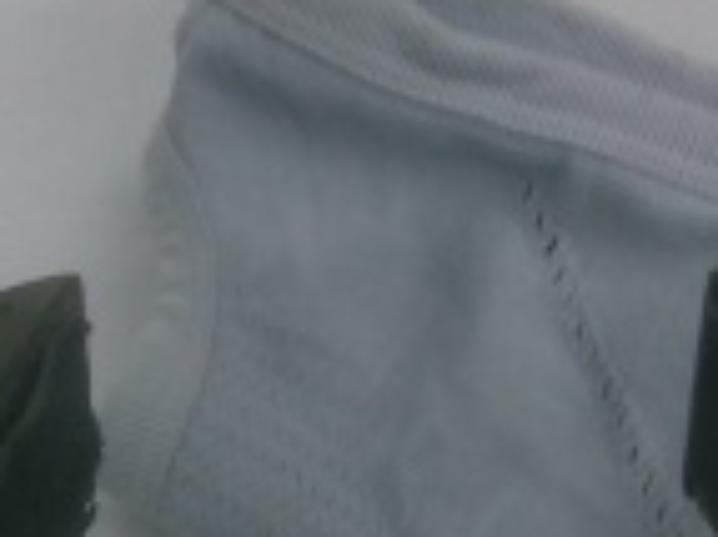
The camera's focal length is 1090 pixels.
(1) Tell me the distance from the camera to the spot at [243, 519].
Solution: 172 millimetres.
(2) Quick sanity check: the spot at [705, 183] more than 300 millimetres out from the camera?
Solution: No.
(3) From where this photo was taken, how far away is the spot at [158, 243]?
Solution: 196 millimetres.
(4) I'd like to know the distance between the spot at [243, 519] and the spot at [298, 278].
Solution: 44 millimetres.
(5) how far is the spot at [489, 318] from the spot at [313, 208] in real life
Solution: 37 millimetres.
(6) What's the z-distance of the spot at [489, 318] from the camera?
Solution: 196 millimetres.
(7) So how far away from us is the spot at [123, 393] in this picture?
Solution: 175 millimetres.
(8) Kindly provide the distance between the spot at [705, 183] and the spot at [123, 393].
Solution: 117 millimetres.
